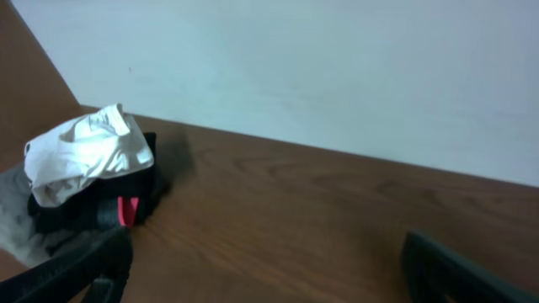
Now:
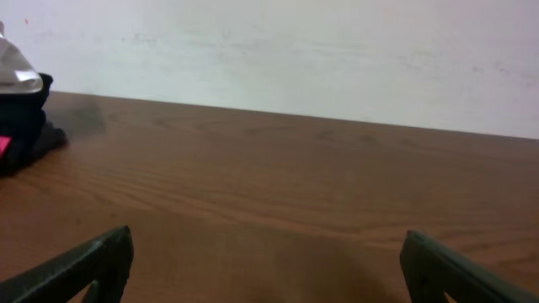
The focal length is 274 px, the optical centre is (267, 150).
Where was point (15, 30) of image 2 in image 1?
[123, 74]
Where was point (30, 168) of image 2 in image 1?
[152, 217]
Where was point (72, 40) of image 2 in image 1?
[163, 83]
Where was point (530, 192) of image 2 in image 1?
out of view
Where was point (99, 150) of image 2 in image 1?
[195, 198]
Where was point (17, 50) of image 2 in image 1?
[135, 134]
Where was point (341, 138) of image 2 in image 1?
[402, 193]
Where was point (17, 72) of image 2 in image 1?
[138, 156]
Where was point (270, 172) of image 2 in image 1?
[329, 238]
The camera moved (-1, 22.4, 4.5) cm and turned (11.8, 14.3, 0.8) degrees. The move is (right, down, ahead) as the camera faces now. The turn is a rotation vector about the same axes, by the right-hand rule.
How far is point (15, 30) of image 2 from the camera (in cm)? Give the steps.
Match in image 1: (123, 74)
Lens distortion: small
Corrected for the turn = (123, 74) rotated by (-11.8, -14.3, -0.8) degrees = (28, 127)
Disparity in y = 127 − 30 = 97 px
Pixels from centre = 127 − 150 = -23 px
Depth = (focal length × move down − pixels from centre × move ahead) / disparity = (274 × 22.4 − (-23) × 4.5) / 97 = (6137.6 − (-103.5)) / 97 = 6241.1 / 97 = 64.3 cm
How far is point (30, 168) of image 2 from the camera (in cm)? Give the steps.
Match in image 1: (152, 217)
Lens distortion: small
Corrected for the turn = (152, 217) rotated by (-11.8, -14.3, -0.8) degrees = (46, 301)
Disparity in y = 301 − 168 = 133 px
Pixels from centre = 301 − 150 = 151 px
Depth = (focal length × move down − pixels from centre × move ahead) / disparity = (274 × 22.4 − 151 × 4.5) / 133 = (6137.6 − 679.5) / 133 = 5458.1 / 133 = 41.0 cm
